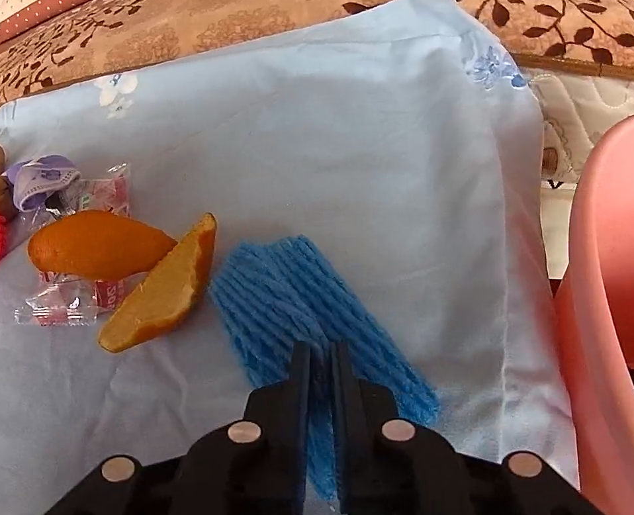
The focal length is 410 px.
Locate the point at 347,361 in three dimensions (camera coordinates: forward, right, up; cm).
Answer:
(10.8, 0.8, -2.8)

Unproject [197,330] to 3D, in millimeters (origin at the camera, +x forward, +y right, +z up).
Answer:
(156, -47, -29)

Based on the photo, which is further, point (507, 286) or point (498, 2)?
point (498, 2)

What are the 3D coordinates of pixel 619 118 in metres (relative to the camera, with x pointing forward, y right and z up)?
(0.307, 0.301, 0.138)

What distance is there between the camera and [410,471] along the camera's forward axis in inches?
2.65

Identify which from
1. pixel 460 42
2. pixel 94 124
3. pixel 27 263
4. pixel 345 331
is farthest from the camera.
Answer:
pixel 94 124

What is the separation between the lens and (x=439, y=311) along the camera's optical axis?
140mm

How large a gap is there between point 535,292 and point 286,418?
3.92 inches

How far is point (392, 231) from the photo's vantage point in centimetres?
16.9

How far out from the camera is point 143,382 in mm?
146

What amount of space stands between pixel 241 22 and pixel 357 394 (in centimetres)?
36.1

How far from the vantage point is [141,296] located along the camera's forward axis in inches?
6.01

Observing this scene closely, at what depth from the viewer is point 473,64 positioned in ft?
0.71

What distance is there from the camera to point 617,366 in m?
0.08

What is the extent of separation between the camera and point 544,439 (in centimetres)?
10.1

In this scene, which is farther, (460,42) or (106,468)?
(460,42)

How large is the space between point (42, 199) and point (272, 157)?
124mm

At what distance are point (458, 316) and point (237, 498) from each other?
0.10 meters

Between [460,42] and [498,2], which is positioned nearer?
[460,42]

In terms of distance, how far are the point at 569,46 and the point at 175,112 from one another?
320mm

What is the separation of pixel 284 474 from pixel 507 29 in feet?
1.16

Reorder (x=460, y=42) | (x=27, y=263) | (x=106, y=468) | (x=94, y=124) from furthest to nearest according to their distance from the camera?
(x=94, y=124), (x=460, y=42), (x=27, y=263), (x=106, y=468)

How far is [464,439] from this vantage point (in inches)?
4.20
